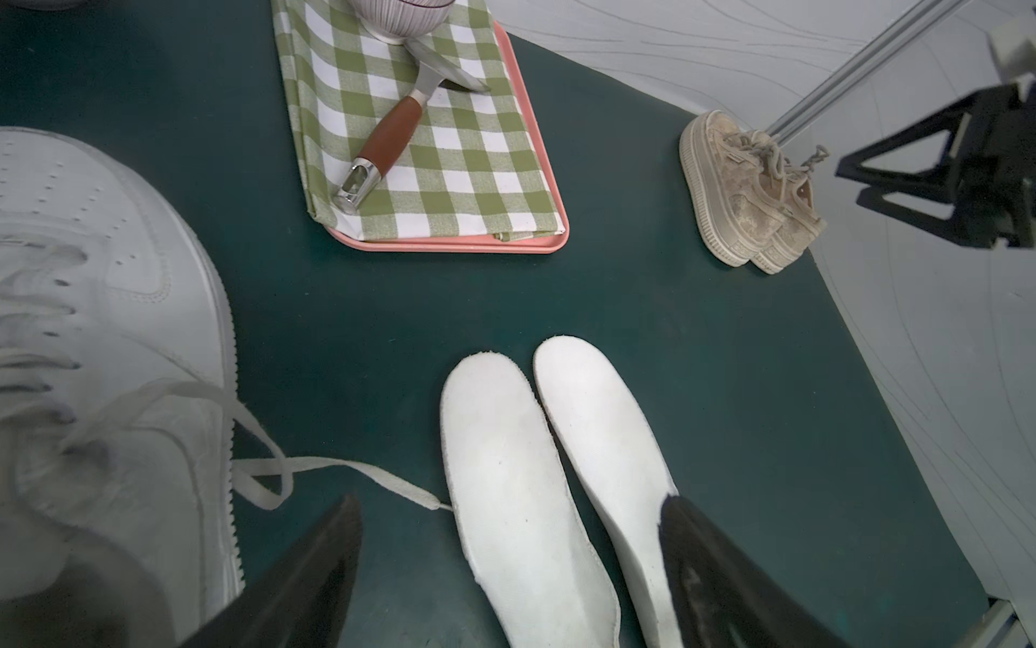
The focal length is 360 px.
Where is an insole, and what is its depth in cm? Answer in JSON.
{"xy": [530, 554], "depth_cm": 21.5}
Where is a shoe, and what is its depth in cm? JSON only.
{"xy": [735, 181], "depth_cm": 44.7}
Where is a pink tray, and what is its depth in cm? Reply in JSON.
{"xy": [448, 244], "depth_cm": 28.5}
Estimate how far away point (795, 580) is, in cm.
31.9
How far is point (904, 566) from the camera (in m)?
0.394
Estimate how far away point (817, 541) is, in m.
0.350
